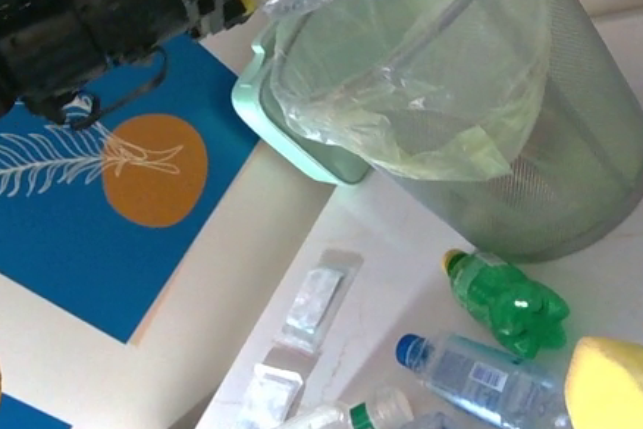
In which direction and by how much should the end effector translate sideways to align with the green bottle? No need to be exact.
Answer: Right by 192 mm.
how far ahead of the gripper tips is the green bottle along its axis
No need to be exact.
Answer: 294 mm.
